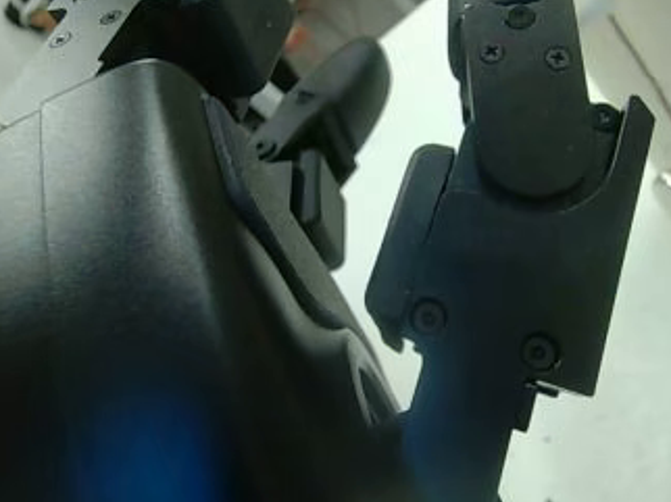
What's the z-distance of the spot at pixel column 651, row 265 from the camera in centimetres? Format: JSON -> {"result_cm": 22.5}
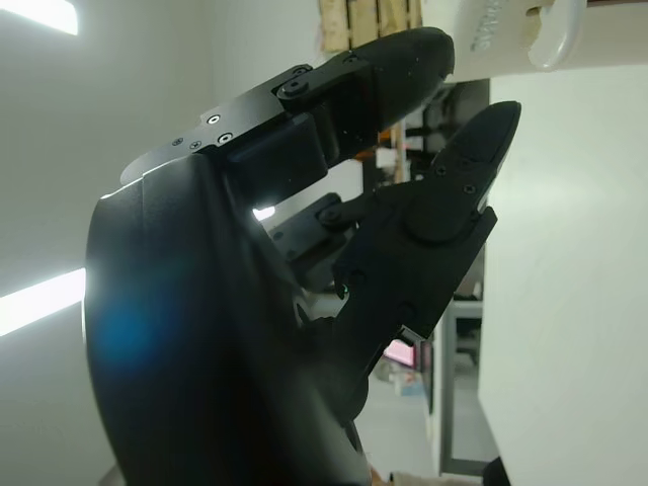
What's the z-distance of the spot at pixel column 499, row 281 from the camera in centimetres? Format: JSON -> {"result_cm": 53.7}
